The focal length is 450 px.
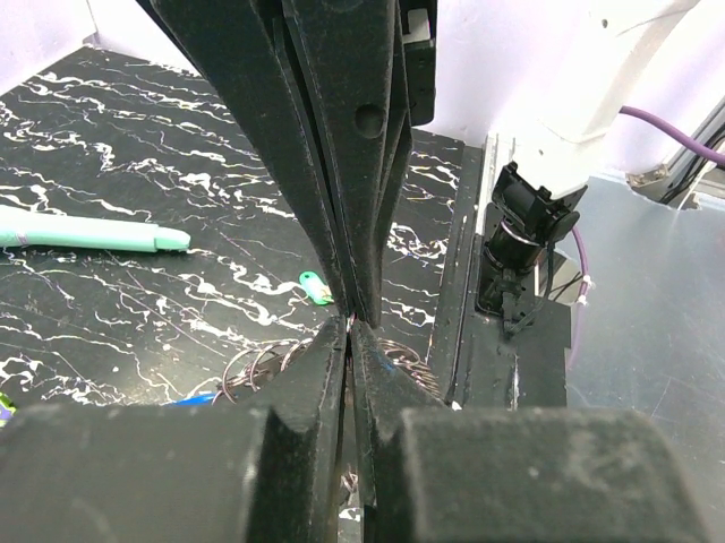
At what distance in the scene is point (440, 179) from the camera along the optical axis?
67.3 centimetres

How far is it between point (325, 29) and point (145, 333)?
0.424 meters

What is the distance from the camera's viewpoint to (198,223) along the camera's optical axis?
0.552 meters

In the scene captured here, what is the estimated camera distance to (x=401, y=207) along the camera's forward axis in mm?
621

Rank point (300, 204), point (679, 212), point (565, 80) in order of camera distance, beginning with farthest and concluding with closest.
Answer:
point (679, 212) → point (565, 80) → point (300, 204)

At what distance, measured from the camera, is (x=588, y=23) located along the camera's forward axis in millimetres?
343

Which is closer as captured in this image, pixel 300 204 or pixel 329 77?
pixel 329 77

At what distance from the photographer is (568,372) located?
485mm

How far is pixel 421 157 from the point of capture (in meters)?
0.701

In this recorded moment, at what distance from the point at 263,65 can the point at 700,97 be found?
0.789 m

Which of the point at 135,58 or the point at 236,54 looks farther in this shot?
the point at 135,58

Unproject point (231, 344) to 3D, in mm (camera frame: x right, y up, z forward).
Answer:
(-125, -71, 454)

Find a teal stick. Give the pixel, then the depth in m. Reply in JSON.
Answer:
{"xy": [92, 234], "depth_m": 0.485}

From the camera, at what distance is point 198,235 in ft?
1.771

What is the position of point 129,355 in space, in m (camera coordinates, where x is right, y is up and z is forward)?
(-0.220, -0.079, 0.432)

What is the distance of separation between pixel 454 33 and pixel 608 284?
1.388ft

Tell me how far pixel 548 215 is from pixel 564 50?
345 mm

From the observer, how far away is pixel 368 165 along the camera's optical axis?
124 millimetres
